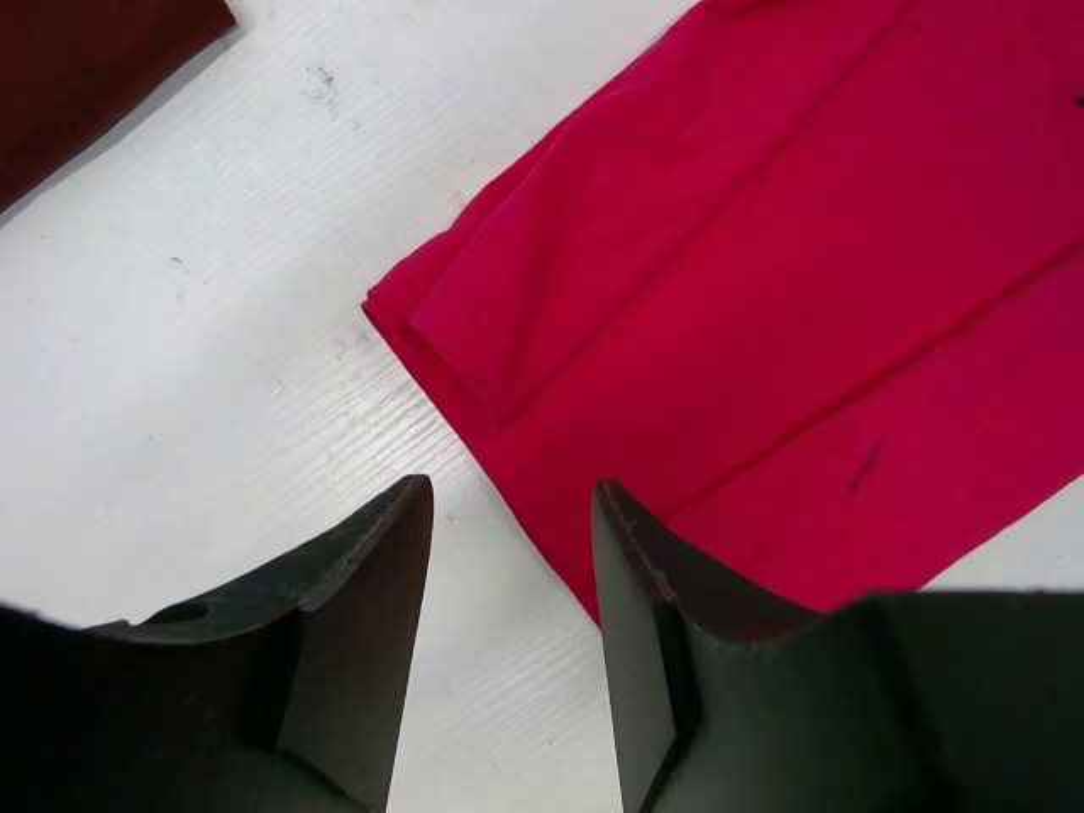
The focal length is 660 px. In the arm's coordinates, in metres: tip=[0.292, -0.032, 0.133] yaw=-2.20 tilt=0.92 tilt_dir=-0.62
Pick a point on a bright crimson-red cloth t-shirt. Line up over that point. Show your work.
Bright crimson-red cloth t-shirt: at (769, 295)
Spot straight below the gripper: (525, 469)
Error right in the image ~ 0.096 m
Error up in the image ~ 0.069 m
Image right, in the arm's axes = (cos(yaw), sin(yaw)) = (cos(-2.20), sin(-2.20)) = (-0.589, -0.808)
Image up, in the arm's axes = (-sin(yaw), cos(yaw)) = (0.808, -0.589)
Move = error right * image right + error up * image up = 0.096 * (-0.589, -0.808) + 0.069 * (0.808, -0.589) = (-0.001, -0.118) m
New position = tip + move = (0.292, -0.032) + (-0.001, -0.118) = (0.291, -0.150) m
Distance to move = sqrt((-0.001)**2 + (-0.118)**2) = 0.118 m
Lined up to begin with (within 0.02 m)? 0.118 >= 0.02, so no
